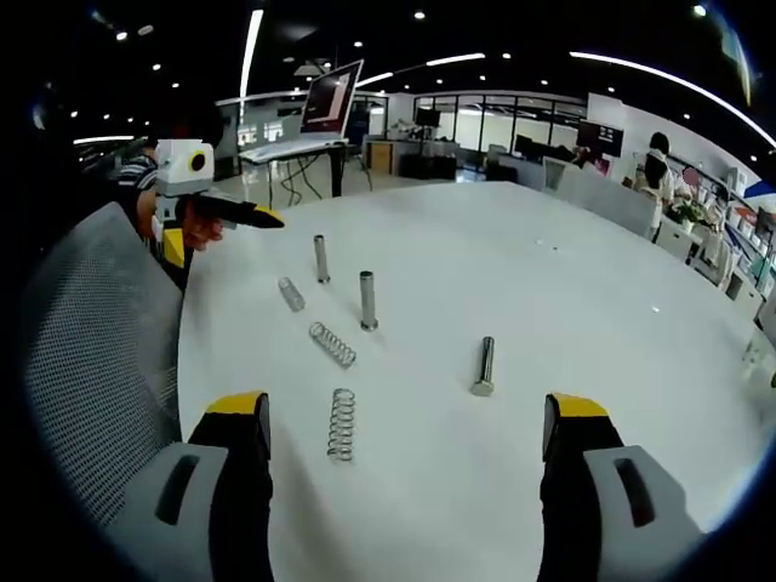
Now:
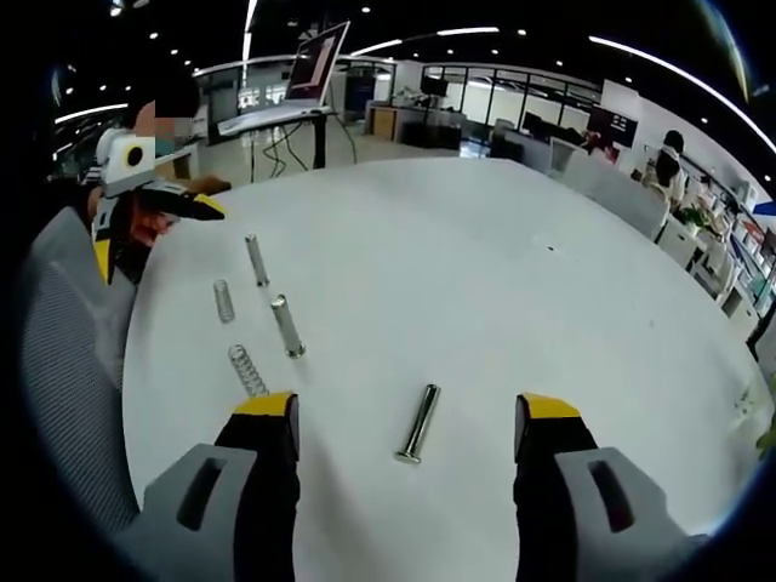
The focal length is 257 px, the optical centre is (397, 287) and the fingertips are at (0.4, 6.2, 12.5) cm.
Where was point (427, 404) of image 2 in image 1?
[486, 350]
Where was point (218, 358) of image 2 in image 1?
[294, 339]
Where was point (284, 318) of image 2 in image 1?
[368, 292]
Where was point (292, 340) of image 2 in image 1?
[371, 314]
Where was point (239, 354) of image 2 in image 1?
[319, 330]
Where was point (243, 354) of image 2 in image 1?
[323, 330]
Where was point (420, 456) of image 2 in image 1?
[492, 382]
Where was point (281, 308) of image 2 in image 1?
[370, 280]
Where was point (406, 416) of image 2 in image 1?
[472, 360]
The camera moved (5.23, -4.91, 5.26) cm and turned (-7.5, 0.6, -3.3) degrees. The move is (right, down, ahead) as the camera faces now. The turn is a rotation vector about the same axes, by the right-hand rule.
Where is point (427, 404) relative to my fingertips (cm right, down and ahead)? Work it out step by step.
Same point in image 1: (486, 350)
Lens distortion: small
Without the rotation = (486, 350) rotated by (7.5, -0.6, 3.3) degrees = (478, 320)
Disparity in y = 320 - 404 = -84 px
Pixels from centre = 320 - 287 = 33 px
Depth = (focal length * move down - pixels from centre * move ahead) / disparity = (257 * (-4.91) - 33 * 5.26) / (-84) = (-1261.87 - 173.58) / (-84) = -1435.45 / (-84) = 17.1 cm
Right of the camera ~ 2.1 cm
Down from the camera ~ 8.3 cm
Offset = (right, down, depth) - fingertips = (2.1, 8.3, 17.1) - (0.4, 6.2, 12.5) = (1.7, 2.1, 4.6) cm
If I closed now, would that point be between the fingertips? no
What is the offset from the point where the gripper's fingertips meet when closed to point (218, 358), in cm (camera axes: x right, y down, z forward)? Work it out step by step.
Same point in image 1: (294, 339)
Lens distortion: too large to triangulate
Estimated depth ~ 17.6 cm
Right of the camera ~ -15.4 cm
Down from the camera ~ 6.1 cm
Offset = (right, down, depth) - fingertips = (-15.4, 6.1, 17.6) - (0.4, 6.2, 12.5) = (-15.8, -0.1, 5.1) cm
If I closed now, would that point be between the fingertips? no
